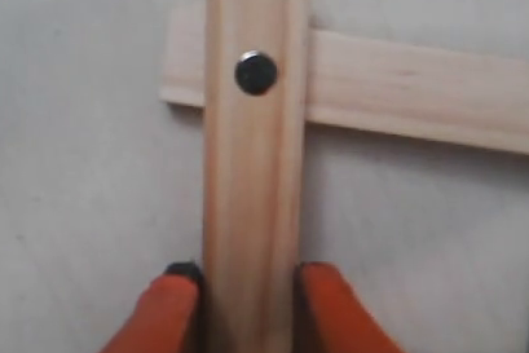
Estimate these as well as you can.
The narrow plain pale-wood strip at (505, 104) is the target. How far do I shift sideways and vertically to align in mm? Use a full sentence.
Aiming the tool tip at the narrow plain pale-wood strip at (505, 104) without moving forward requires 47 millimetres to the right and 37 millimetres up.
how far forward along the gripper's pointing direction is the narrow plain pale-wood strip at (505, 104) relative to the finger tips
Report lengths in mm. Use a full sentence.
For the fingertips to be even with the narrow plain pale-wood strip at (505, 104), the arm must advance 12 millimetres.
